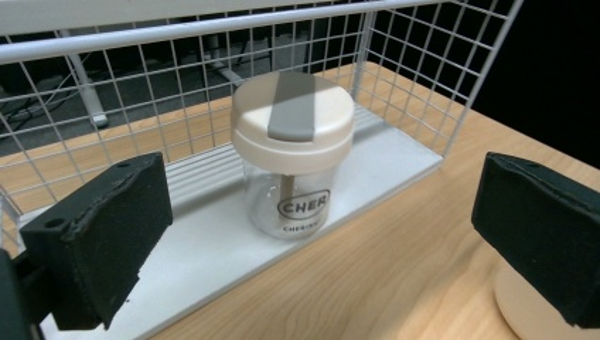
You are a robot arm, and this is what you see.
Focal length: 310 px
Operator: Quick sanity check: the lidded jar at x=293, y=152 more than 31 cm out from the camera?
Robot: no
Operator: What distance separates pixel x=520, y=190 from the camera (cm)?
Robot: 6.8 cm
Operator: Please identify which of pixel x=214, y=81 and pixel x=136, y=244 is nearest the camera.
Robot: pixel x=136, y=244
Operator: how much further is pixel x=473, y=159 than pixel x=408, y=318 from the cam
Give it in cm.
Robot: 15.7 cm
